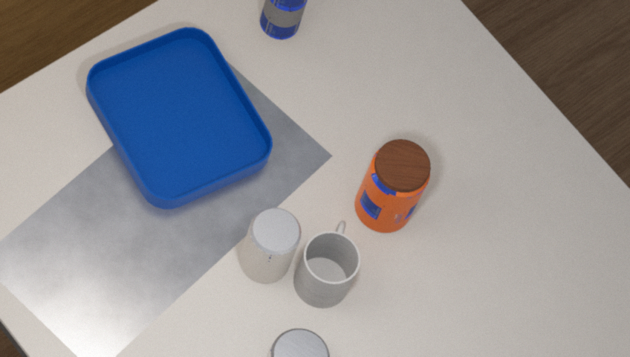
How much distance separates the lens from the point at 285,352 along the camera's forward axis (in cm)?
264.7

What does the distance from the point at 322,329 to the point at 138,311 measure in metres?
0.266

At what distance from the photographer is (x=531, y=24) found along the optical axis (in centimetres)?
412.3

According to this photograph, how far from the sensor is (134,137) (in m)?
2.791

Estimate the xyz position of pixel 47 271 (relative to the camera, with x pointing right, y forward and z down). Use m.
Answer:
(-0.382, 2.676, 0.132)

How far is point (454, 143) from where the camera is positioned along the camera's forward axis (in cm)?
288.6

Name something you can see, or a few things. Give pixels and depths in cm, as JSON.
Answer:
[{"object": "mug", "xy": [327, 268], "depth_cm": 275.0}, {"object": "can", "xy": [270, 245], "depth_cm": 263.4}]

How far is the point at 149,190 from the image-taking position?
2726 millimetres

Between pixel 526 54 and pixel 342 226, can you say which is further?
pixel 526 54

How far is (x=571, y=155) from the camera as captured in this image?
291.3 cm

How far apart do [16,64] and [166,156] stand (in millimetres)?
753

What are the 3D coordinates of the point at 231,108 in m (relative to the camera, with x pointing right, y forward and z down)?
(-0.127, 2.842, -0.106)

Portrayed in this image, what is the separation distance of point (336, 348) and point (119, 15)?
1.112 meters

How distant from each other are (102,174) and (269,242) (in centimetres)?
29.4

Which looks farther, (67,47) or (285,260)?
(67,47)

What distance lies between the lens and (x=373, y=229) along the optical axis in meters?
2.787

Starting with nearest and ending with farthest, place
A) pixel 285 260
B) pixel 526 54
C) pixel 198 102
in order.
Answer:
pixel 285 260 → pixel 198 102 → pixel 526 54

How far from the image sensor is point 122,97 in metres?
2.817
